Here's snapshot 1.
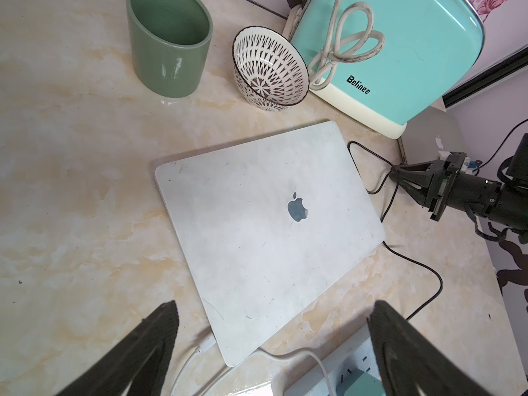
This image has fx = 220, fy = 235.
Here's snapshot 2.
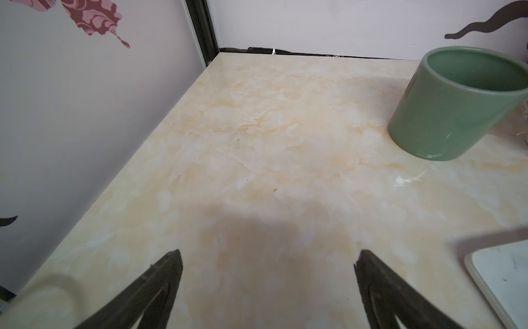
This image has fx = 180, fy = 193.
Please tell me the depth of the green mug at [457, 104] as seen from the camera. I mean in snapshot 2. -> Around 154mm.
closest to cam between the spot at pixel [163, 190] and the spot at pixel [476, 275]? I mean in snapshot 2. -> The spot at pixel [476, 275], I think.
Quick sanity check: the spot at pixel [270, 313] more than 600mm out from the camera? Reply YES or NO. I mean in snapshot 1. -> NO.
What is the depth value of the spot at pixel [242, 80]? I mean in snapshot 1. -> Looks like 263mm.
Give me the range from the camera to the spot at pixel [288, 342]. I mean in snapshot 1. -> About 269mm.
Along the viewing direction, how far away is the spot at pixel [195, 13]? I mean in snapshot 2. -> It's roughly 376mm from the lens.
